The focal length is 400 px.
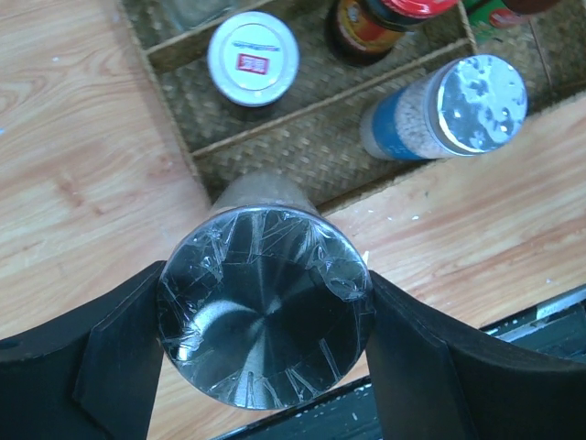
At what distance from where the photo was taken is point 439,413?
80mm

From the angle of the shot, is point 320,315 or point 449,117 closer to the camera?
point 320,315

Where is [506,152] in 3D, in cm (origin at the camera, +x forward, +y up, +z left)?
(40.7, 6.7, -21.3)

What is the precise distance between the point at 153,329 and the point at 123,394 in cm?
2.6

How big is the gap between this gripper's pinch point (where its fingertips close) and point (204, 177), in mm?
236

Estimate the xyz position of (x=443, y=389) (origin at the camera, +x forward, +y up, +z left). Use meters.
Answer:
(0.078, -0.033, -0.029)

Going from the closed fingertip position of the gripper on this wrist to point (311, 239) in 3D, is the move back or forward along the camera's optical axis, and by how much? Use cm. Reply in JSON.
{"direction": "back", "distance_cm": 3.1}

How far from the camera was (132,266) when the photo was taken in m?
0.37

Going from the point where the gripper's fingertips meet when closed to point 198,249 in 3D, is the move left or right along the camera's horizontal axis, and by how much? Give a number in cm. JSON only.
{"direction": "left", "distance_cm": 1.8}

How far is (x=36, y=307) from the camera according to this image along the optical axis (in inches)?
14.08

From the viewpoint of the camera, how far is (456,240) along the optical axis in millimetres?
411

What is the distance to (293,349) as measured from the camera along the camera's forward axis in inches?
4.85

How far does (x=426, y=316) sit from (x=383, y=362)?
0.03 m

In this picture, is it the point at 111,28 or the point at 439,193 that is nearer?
the point at 111,28

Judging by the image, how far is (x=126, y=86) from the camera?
0.35 meters

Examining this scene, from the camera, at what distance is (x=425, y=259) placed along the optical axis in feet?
1.34

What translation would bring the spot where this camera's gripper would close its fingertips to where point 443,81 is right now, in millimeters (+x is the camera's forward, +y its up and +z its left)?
(85, 100, -97)

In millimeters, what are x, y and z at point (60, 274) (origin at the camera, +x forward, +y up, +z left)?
(358, -52, 220)

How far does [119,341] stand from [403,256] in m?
0.35

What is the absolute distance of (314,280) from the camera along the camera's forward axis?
120 mm

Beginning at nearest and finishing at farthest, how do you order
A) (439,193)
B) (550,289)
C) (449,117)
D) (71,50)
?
1. (449,117)
2. (71,50)
3. (439,193)
4. (550,289)

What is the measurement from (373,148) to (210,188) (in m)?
0.15

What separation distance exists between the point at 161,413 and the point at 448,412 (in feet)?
1.27

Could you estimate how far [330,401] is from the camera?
0.41 meters

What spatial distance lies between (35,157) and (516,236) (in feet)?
1.56

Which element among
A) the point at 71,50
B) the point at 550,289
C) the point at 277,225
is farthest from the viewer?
the point at 550,289

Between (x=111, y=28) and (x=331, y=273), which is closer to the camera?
(x=331, y=273)
